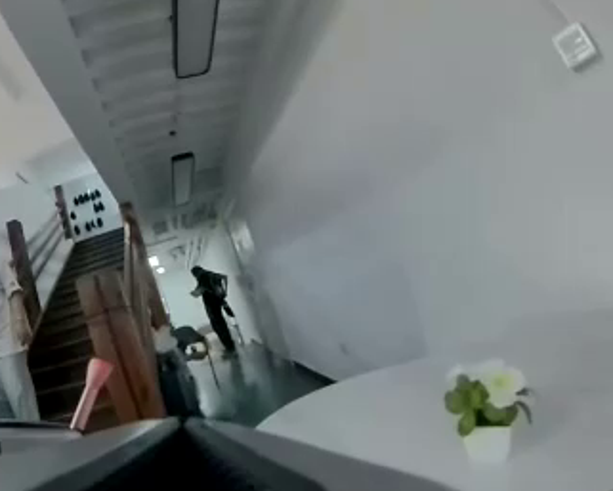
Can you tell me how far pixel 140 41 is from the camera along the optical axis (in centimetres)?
137.8

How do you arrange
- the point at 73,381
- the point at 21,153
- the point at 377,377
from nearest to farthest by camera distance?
1. the point at 377,377
2. the point at 73,381
3. the point at 21,153

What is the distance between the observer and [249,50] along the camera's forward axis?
1.95 meters

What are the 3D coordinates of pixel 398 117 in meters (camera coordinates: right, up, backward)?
(0.398, 0.519, -1.225)

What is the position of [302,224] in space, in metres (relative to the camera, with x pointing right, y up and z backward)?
(-0.026, 0.160, -2.270)

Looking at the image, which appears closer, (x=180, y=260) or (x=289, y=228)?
(x=289, y=228)

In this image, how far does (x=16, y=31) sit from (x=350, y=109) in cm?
156.8

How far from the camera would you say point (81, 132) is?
1.49 m

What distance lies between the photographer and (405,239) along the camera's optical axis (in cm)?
140.5

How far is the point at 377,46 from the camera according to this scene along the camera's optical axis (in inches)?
45.64

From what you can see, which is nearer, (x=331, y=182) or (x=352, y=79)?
(x=352, y=79)

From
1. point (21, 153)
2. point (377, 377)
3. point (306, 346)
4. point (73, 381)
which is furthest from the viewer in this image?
point (21, 153)

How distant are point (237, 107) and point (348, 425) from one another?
2.73 m

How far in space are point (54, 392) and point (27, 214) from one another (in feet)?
10.20

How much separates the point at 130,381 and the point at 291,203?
5.891 ft

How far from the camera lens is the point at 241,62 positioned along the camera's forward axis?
2.03 meters

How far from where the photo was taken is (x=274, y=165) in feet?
7.78

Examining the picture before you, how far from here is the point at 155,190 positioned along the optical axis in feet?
11.17

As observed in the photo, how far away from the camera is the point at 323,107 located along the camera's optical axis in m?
1.60

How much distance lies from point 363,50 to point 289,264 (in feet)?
6.12

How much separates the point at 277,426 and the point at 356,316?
137.5cm

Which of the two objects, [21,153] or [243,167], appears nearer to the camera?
[243,167]

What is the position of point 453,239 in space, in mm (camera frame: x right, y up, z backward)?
(576, 29, -1175)
